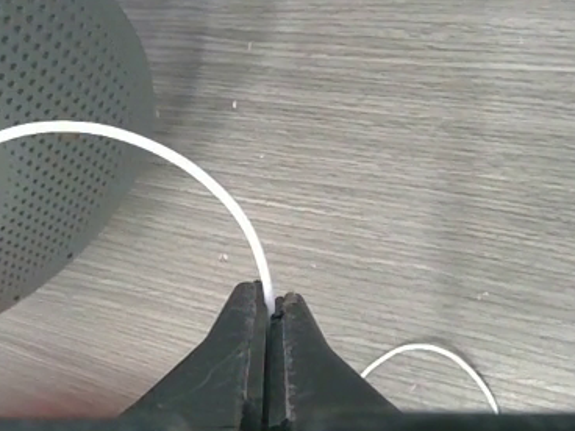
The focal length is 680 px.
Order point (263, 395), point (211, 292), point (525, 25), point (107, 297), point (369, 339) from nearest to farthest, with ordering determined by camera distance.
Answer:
point (263, 395) → point (525, 25) → point (369, 339) → point (211, 292) → point (107, 297)

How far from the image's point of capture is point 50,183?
239mm

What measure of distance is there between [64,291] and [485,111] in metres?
0.231

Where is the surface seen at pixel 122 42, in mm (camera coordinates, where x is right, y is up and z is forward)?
(-53, 56, 218)

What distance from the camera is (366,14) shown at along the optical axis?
285 mm

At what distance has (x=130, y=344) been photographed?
34.0 cm

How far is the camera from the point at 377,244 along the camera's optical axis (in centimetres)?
28.5

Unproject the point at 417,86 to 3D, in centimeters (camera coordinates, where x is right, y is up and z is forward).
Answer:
(5.3, 5.2, 27.7)

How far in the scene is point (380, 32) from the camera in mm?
283

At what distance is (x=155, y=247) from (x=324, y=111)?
0.108m

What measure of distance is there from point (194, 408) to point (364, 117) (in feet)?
0.714

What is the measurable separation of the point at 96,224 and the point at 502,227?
6.29 inches

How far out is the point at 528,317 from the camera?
0.260 m

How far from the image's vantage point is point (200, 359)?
102 mm

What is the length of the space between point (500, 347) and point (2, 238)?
19.3 cm

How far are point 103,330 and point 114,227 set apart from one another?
54mm

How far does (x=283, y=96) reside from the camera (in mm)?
302

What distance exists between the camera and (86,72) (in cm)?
21.4

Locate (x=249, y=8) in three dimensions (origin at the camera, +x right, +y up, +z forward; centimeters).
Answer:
(-1.7, 9.4, 30.9)

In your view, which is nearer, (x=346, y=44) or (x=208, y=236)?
(x=346, y=44)

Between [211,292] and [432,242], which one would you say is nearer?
[432,242]

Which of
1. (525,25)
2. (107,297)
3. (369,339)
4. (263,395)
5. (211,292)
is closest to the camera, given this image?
(263,395)

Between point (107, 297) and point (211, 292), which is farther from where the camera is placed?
point (107, 297)
